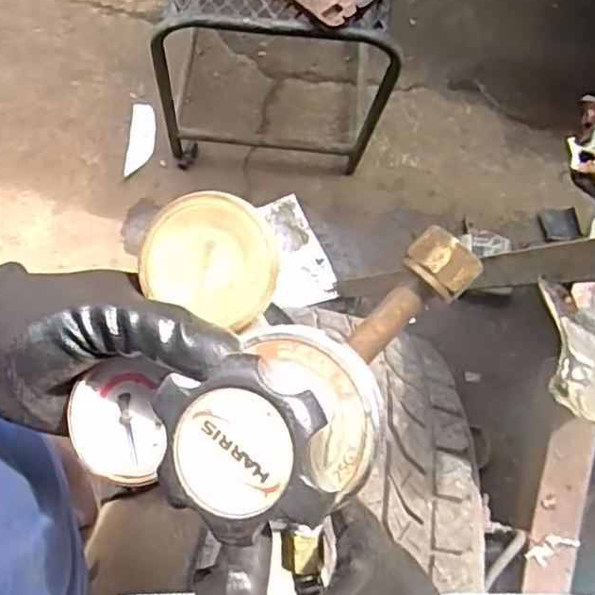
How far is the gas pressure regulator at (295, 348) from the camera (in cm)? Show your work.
Edges: (77, 455), (479, 263)
True size: about 18.1 cm
Apparent size = sqrt((479 - 77)^2 + (455 - 263)^2) = 445 px
Focal length: about 660 px
Distance from the camera = focal length * true size / apparent size = 660 * 18.1 / 445 = 26.8 cm
